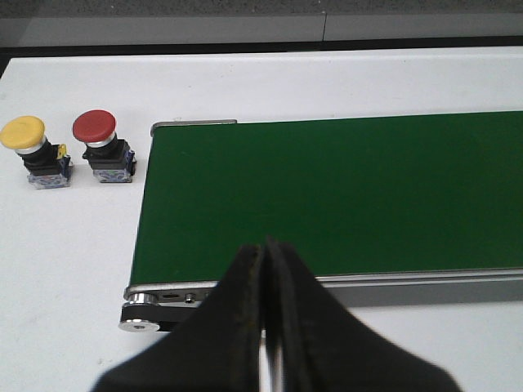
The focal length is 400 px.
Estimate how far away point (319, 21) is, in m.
0.503
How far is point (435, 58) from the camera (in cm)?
52.1
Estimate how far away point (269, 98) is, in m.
0.484
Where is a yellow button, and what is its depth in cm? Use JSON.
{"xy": [22, 134], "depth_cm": 35.9}
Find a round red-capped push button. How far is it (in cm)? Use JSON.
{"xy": [95, 126], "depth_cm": 36.3}
